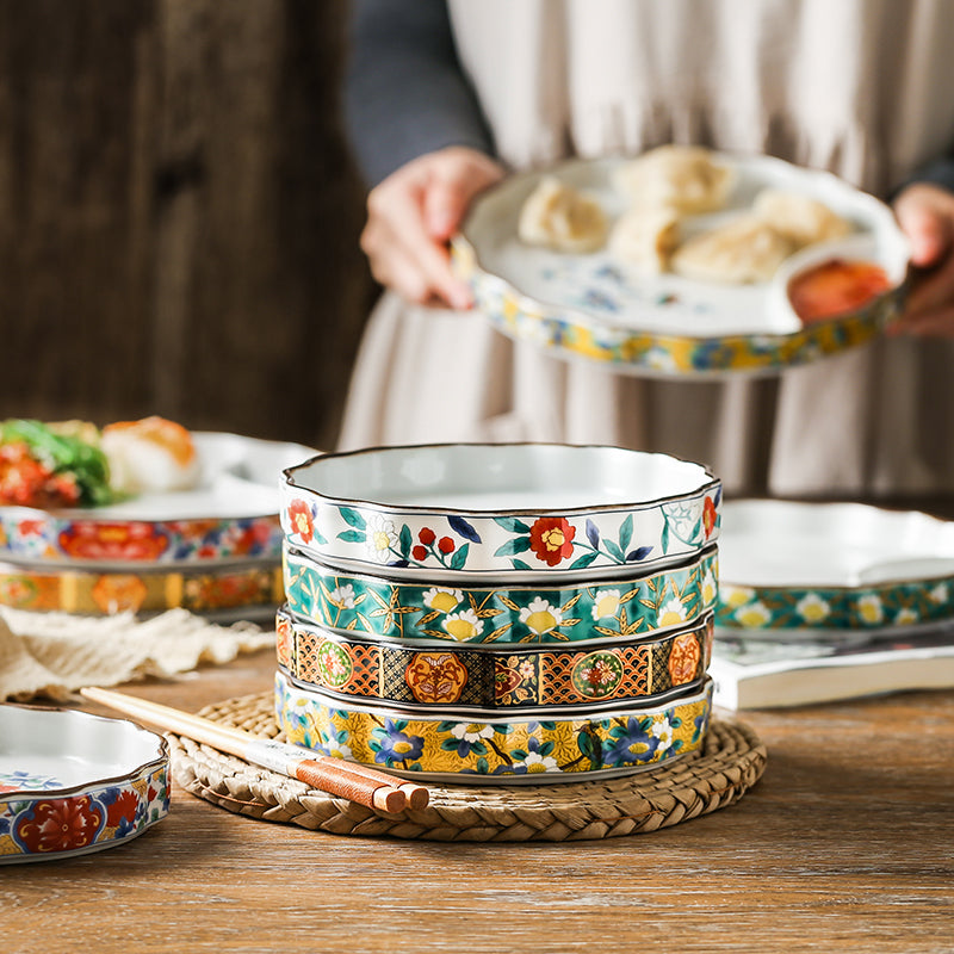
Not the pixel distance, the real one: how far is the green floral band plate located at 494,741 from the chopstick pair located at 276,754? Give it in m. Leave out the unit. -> 0.104
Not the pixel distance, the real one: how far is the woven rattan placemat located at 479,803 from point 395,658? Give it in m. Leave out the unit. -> 0.076
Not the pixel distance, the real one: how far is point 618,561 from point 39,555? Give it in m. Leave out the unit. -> 0.528
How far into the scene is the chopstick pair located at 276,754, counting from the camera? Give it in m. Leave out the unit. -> 0.980
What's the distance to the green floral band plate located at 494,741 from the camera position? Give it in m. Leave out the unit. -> 0.963
